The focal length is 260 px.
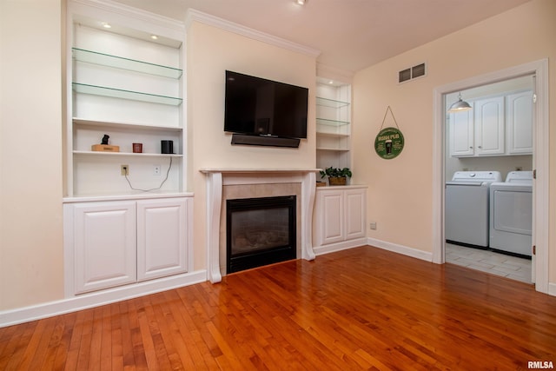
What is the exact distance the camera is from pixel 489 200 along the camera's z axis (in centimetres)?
388

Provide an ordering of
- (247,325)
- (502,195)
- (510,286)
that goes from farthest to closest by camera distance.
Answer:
(502,195) > (510,286) > (247,325)

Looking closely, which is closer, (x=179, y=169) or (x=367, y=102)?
(x=179, y=169)

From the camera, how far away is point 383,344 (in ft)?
5.74

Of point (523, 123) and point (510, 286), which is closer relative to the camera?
point (510, 286)

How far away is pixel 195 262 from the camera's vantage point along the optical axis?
2.82 metres

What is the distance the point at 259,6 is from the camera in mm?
2602

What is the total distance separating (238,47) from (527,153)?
14.3ft

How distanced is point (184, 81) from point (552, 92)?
3586mm

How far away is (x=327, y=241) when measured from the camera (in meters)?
3.75

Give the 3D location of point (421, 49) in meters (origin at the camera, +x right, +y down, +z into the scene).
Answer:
(1.87, -1.76, 3.44)

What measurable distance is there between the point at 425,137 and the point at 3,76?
4.23m

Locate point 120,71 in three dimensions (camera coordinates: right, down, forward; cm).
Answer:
(-165, -119, 277)

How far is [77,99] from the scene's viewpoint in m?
2.58

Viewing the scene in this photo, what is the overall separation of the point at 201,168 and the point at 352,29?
2317mm

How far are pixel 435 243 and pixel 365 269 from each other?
1012 mm

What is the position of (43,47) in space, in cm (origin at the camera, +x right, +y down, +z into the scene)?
(-186, -110, 210)

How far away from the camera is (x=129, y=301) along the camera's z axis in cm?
241

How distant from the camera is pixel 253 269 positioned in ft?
10.2

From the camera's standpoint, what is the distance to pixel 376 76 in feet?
13.2

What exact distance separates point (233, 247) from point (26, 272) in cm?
175

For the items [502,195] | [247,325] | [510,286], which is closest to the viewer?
[247,325]

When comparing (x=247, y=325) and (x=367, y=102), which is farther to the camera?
(x=367, y=102)
